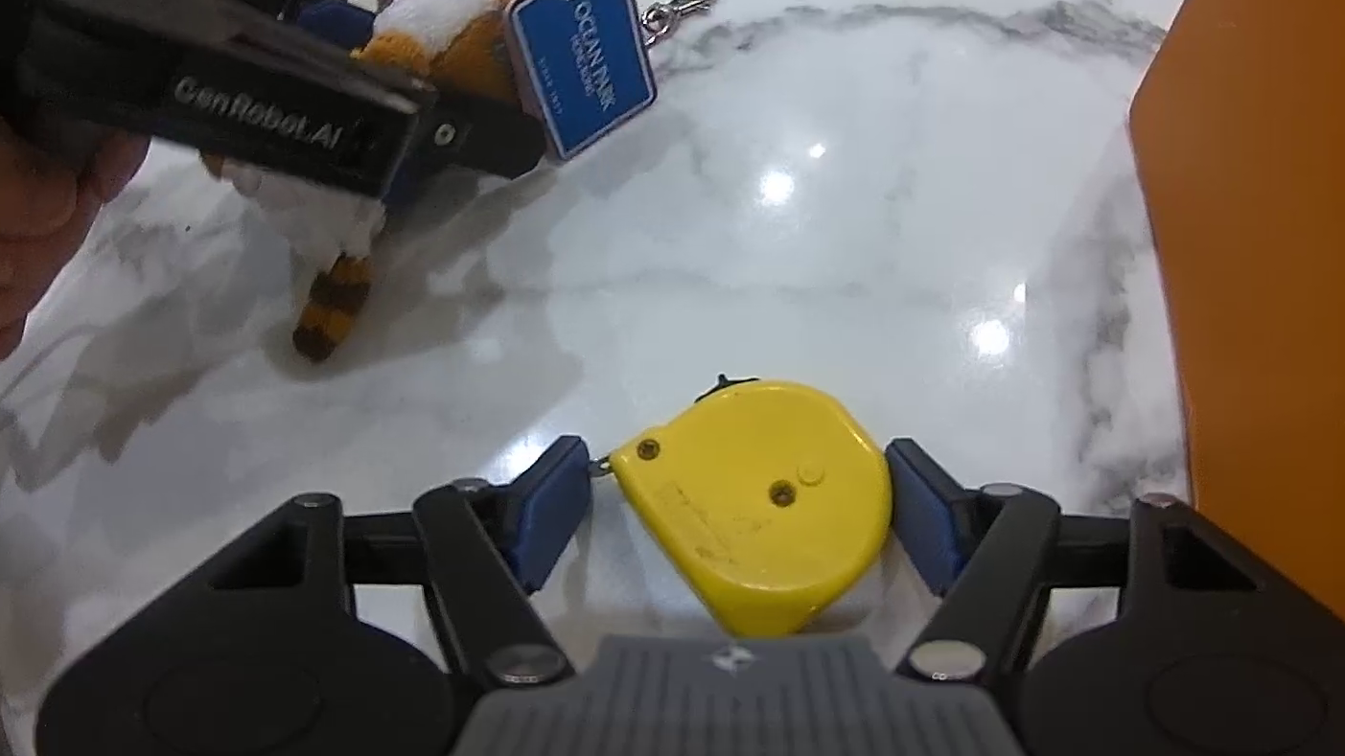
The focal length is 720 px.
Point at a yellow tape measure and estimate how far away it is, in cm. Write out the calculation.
Position in the image: (760, 501)
Edge pixels: (674, 566), (860, 426)
Size in pixels = sqrt((860 - 674)^2 + (566 - 426)^2) = 233 px
Physical size: about 4.3 cm
Distance from the camera = focal length * physical size / size in pixels = 720 * 4.3 / 233 = 13.3 cm
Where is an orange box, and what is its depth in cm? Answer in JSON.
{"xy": [1327, 213], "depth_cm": 11.5}
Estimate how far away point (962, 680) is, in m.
0.055
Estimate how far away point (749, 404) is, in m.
0.137
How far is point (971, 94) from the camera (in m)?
0.228
